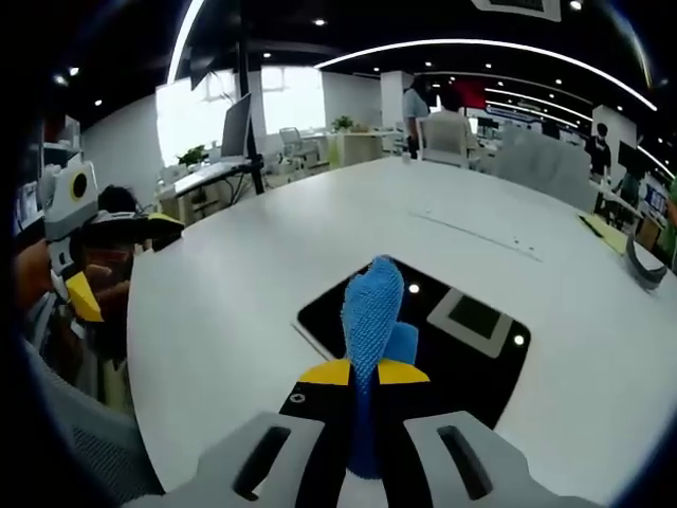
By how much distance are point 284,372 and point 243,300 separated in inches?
4.93

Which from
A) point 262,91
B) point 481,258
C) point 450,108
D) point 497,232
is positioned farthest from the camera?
point 262,91

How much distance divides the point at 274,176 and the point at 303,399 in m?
4.513

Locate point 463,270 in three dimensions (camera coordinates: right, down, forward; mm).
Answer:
(160, 16, 290)

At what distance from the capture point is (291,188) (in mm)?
664

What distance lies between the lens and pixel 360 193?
1.884 feet

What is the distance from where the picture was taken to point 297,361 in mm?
195

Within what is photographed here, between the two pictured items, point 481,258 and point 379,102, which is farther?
point 379,102

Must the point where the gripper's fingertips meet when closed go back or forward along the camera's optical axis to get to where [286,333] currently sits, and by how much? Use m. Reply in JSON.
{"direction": "forward", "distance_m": 0.096}

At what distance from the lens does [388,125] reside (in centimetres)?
519.2

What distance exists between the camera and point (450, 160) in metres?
1.640

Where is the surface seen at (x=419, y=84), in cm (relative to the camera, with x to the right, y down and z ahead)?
(76.2, -196.8, 184.8)

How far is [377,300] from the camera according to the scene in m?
0.118

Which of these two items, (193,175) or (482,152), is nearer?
(193,175)

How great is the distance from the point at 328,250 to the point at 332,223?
94mm

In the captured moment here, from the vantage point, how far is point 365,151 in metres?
3.693

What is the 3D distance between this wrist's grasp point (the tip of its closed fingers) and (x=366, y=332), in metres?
0.029

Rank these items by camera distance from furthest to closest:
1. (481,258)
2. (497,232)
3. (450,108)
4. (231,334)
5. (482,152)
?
(482,152)
(450,108)
(497,232)
(481,258)
(231,334)

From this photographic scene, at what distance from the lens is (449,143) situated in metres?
1.571

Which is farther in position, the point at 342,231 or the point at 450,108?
the point at 450,108

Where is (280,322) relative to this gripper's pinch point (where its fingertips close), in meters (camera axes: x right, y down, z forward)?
(-0.091, 0.016, 0.109)

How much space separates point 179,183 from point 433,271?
889mm

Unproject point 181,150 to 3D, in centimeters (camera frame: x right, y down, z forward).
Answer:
(-297.1, -190.0, 270.6)

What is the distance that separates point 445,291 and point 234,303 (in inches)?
10.66

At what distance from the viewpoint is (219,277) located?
1.015 ft

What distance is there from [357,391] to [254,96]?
199.34 inches

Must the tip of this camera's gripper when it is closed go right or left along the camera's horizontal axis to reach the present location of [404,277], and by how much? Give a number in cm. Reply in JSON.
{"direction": "right", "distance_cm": 5.7}
